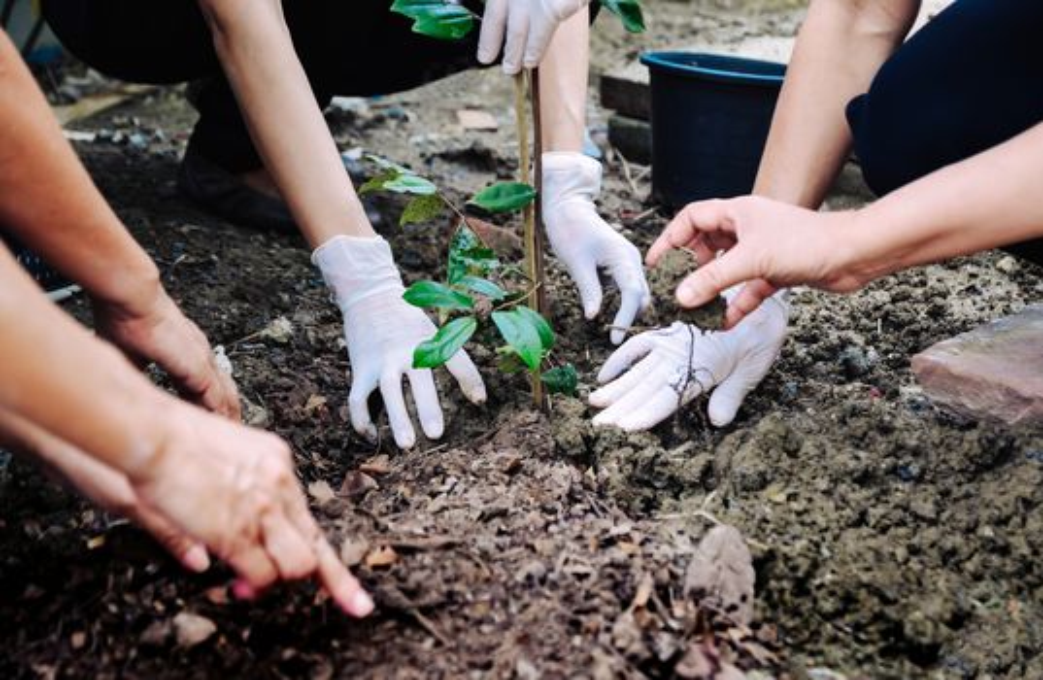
### Looking at the small stone at (723, 574), how wide is it? Tell me briefly.
Something like 0.06 metres.

### Calculate the distance from the young tree seedling at (476, 284) to the small stone at (723, 574). Tell me briefly.
Looks like 0.33 metres.

### Give the depth of the white latex glove at (387, 340) relative to the camera. Tell me briefly.
Roughly 1.52 metres.

